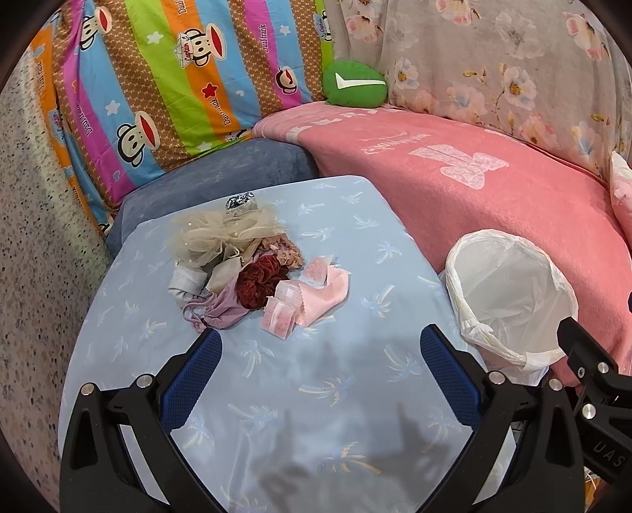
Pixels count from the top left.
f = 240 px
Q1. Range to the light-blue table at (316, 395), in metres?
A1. About 0.224 m.

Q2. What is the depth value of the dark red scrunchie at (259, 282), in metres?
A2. About 0.298 m.

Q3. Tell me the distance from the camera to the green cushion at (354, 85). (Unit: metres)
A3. About 1.035 m.

